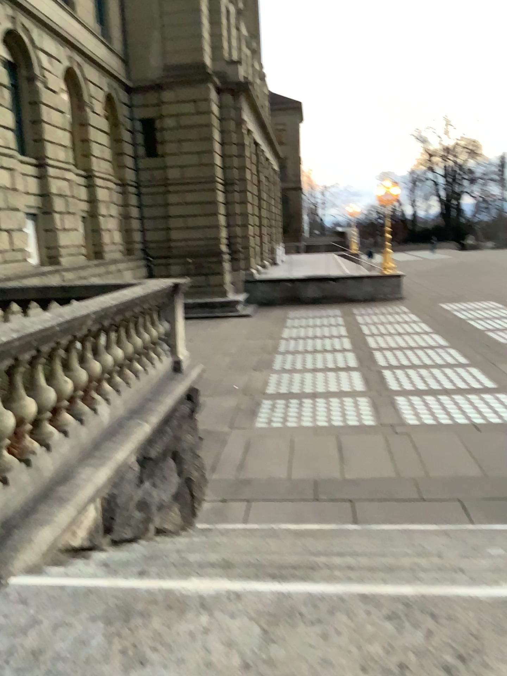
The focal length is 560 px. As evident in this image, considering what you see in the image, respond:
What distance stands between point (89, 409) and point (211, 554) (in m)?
1.47

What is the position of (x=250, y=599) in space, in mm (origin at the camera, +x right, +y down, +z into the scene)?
(-7, 1153, 2404)

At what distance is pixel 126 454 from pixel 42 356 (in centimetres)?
117

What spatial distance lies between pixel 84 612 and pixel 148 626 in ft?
0.99

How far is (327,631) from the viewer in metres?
2.18

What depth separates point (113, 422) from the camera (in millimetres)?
4656

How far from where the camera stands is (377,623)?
7.28 ft

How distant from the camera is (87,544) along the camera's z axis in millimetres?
3715

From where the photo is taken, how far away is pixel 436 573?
337 centimetres

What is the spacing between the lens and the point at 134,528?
4539 mm

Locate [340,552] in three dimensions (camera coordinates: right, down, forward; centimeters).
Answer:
(61, 153, 388)

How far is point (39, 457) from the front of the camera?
357 centimetres

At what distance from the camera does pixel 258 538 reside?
4.26 metres

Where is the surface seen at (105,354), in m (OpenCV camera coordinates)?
(-1.25, 0.20, 4.78)

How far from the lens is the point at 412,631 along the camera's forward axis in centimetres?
217
